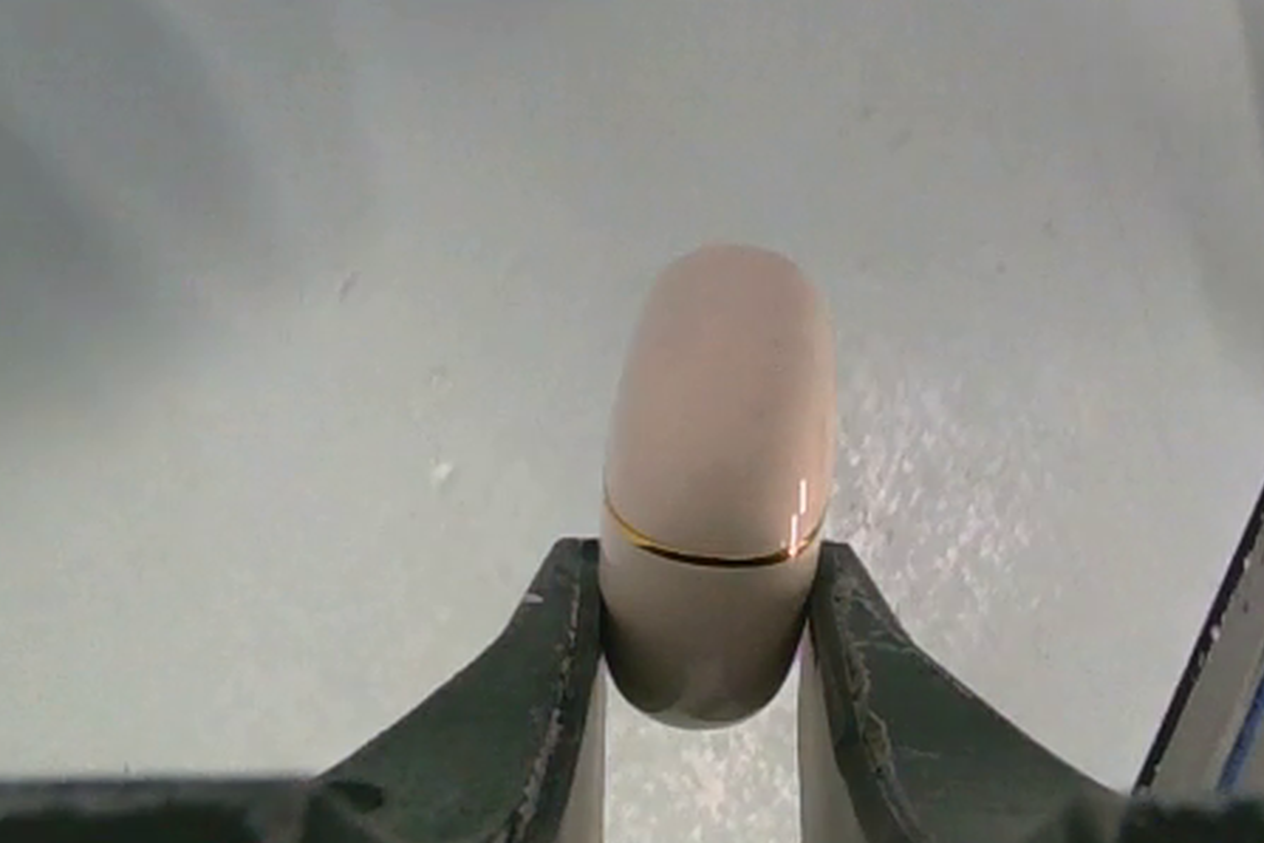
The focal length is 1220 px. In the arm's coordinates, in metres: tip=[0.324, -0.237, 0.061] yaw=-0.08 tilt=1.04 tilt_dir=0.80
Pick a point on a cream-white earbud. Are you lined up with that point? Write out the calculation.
Cream-white earbud: at (719, 439)
Where the gripper would land if it went straight down: (462, 503)
Offset right in the picture ≈ -0.023 m, ignoring height (the point only appears right of the landing spot because of the viewpoint)
Offset up in the picture ≈ 0.021 m
Picture right, in the arm's axes = (cos(yaw), sin(yaw)) = (cos(-0.08), sin(-0.08)) = (0.997, -0.080)
Picture up, in the arm's axes = (-sin(yaw), cos(yaw)) = (0.080, 0.997)
Move = offset right · picture right + offset up · picture up = -0.023 · (0.997, -0.080) + 0.021 · (0.080, 0.997) = (-0.021, 0.023) m
Goal = tip + move = (0.324, -0.237) + (-0.021, 0.023) = (0.303, -0.214) m
Length of the move = √((-0.021)² + 0.023²) = 0.031 m
Lined up (within 0.02 m)? 0.031 ≥ 0.02, so no
